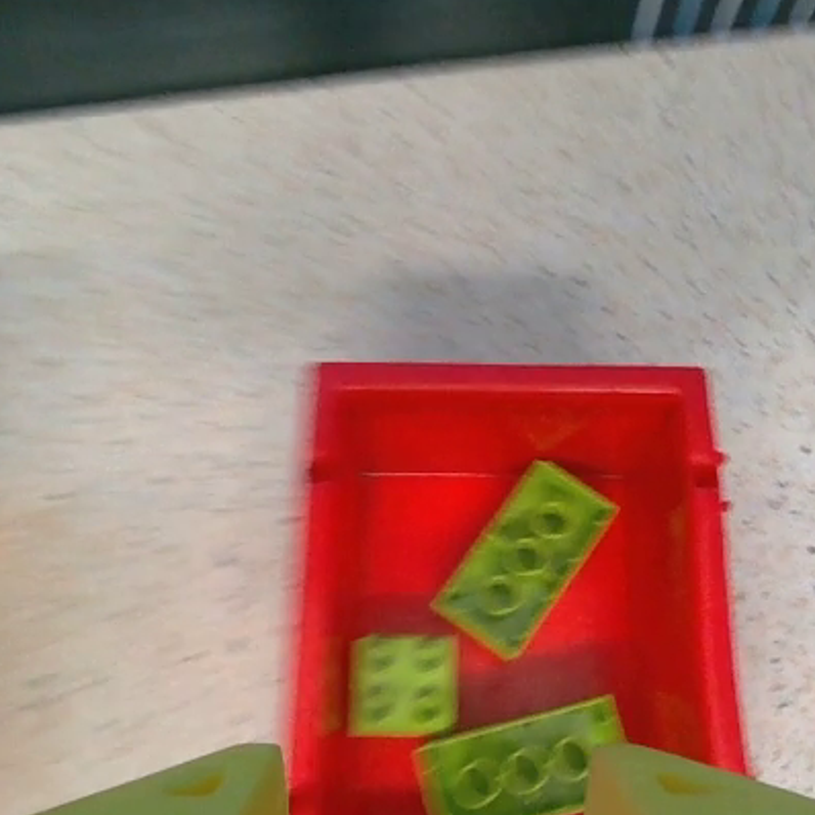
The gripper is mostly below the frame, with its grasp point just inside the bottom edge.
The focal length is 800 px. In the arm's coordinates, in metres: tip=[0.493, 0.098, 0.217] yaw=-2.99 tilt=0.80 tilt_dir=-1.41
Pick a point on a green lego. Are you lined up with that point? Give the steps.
Green lego: pixel (508, 580)
Where the gripper would land if lowered straight down: (440, 777)
Offset right in the image ≈ 0.024 m
Offset up in the image ≈ 0.063 m
Image right, in the arm's axes = (cos(yaw), sin(yaw)) = (cos(-2.99), sin(-2.99)) = (-0.989, -0.151)
Image up, in the arm's axes = (-sin(yaw), cos(yaw)) = (0.151, -0.989)
Move = offset right × image right + offset up × image up = 0.024 × (-0.989, -0.151) + 0.063 × (0.151, -0.989) = (-0.014, -0.066) m
Target = tip + move = (0.493, 0.098) + (-0.014, -0.066) = (0.479, 0.032) m
Distance to move = √((-0.014)² + (-0.066)²) = 0.067 m
Lined up (within 0.02 m)? 0.067 ≥ 0.02, so no
